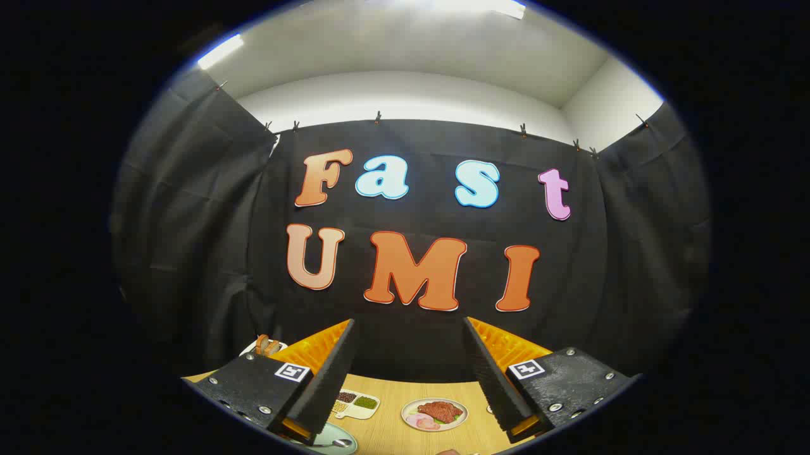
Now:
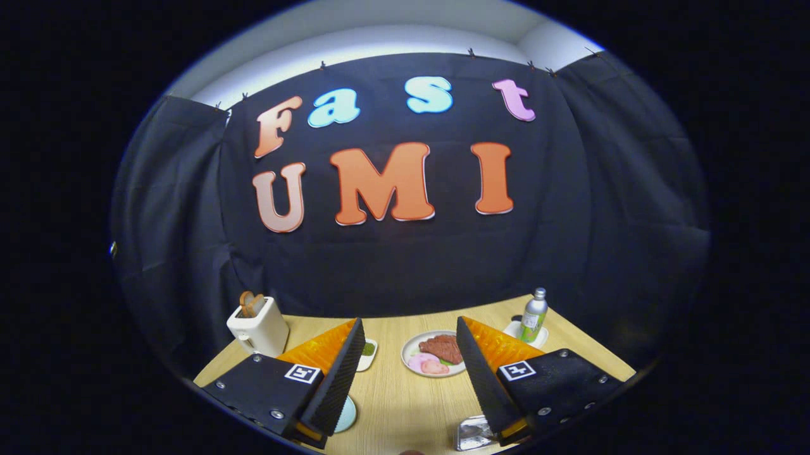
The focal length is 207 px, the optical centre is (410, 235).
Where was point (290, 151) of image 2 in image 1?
[331, 212]
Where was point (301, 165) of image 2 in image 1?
[340, 233]
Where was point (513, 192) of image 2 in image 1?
[532, 292]
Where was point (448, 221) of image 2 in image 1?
[468, 314]
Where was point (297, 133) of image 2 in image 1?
[342, 194]
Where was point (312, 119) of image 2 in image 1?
[360, 183]
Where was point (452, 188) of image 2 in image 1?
[479, 283]
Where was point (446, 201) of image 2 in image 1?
[471, 298]
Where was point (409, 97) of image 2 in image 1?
[458, 185]
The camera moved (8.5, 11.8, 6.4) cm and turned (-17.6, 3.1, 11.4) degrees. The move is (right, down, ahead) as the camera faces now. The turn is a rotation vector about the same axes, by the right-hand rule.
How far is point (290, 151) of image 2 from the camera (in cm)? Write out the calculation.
In image 1: (331, 212)
Lens distortion: too large to triangulate
Depth ≈ 70.4 cm
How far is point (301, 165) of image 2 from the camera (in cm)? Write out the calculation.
In image 1: (340, 233)
Lens distortion: too large to triangulate
Depth ≈ 70.9 cm
